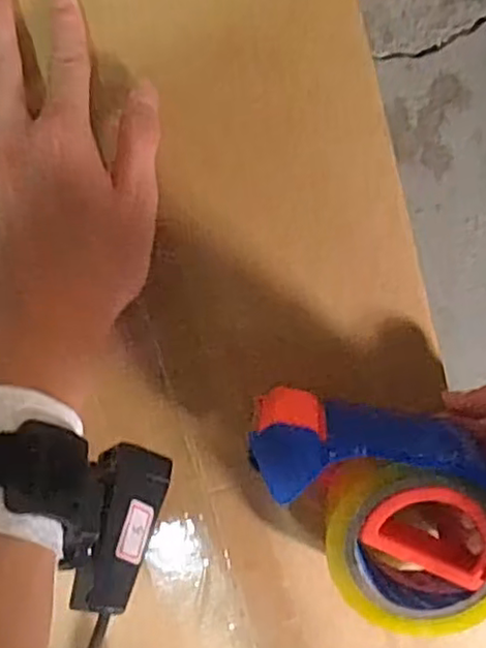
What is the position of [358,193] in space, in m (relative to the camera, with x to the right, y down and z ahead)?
(0.066, -0.075, 0.397)

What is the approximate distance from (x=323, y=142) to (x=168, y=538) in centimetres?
24.8

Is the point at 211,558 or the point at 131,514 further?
the point at 211,558

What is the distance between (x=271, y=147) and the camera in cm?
39.0

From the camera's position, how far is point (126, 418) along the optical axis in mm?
398

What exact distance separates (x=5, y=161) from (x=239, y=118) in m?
0.128

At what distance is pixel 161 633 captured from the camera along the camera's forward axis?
42.2cm

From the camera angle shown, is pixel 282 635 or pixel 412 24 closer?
pixel 282 635

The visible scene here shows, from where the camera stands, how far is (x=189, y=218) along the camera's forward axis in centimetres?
39.0

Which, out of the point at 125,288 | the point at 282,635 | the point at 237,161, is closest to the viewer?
the point at 125,288

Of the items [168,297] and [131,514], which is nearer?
[131,514]

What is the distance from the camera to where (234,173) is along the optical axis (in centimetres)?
39.0

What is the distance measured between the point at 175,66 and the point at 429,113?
0.508m

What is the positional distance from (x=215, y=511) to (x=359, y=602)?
98 mm

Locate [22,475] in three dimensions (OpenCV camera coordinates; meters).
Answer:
(-0.081, 0.056, 0.256)

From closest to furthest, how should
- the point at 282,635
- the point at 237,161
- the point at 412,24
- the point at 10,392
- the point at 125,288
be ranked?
the point at 10,392, the point at 125,288, the point at 237,161, the point at 282,635, the point at 412,24

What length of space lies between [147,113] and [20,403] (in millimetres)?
165

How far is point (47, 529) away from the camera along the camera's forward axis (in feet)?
0.842

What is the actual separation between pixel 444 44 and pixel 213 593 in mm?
658

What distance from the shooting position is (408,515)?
432mm

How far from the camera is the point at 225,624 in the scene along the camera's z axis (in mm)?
425

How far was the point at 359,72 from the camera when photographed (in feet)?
1.261

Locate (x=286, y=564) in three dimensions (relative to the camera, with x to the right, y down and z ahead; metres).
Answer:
(0.027, 0.148, 0.423)
